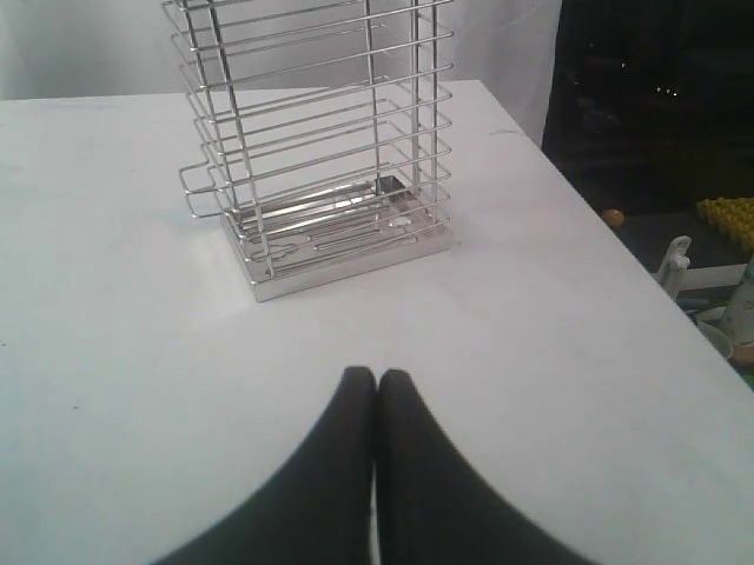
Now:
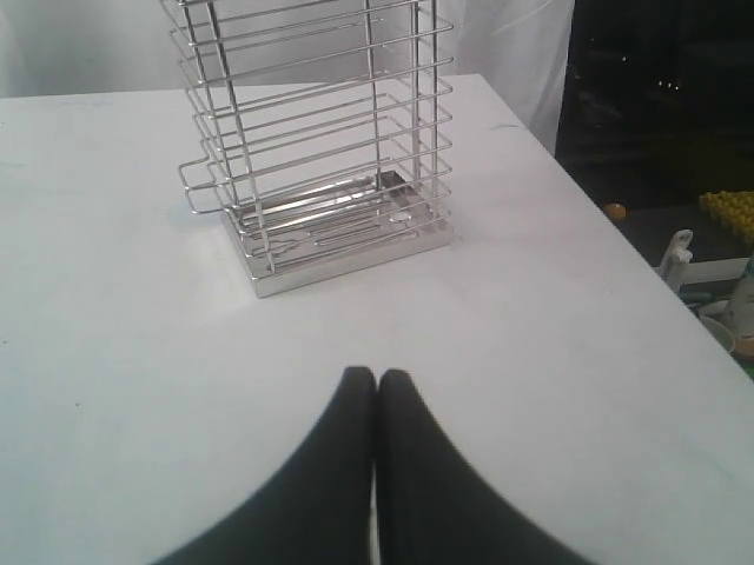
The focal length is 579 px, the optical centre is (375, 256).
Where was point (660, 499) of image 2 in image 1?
[657, 505]
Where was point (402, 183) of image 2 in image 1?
[401, 188]
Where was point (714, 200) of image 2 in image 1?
[712, 207]
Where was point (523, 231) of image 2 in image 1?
[522, 237]
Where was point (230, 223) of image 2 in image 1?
[229, 227]
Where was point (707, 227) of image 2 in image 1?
[705, 234]
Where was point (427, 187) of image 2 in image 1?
[426, 192]
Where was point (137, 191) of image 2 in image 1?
[137, 194]
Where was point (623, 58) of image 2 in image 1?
[622, 64]
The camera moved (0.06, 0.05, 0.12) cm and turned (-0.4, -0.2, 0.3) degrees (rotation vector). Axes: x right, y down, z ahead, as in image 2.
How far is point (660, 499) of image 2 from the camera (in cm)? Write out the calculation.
Same point in image 1: (657, 505)
Lens distortion: small
Corrected for the turn = (657, 505) rotated by (0.4, 0.2, -0.3) degrees = (660, 499)
Shift in x = 660 - 660 = 0 px, too small to triangulate
Depth by eye: about 26.5 cm
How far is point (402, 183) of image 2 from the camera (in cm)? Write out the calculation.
Same point in image 1: (401, 188)
Lens distortion: small
Corrected for the turn = (401, 188) rotated by (0.4, 0.2, -0.3) degrees = (403, 184)
Shift in x = 403 - 402 = 1 px, too small to triangulate
Depth by eye: about 49.6 cm
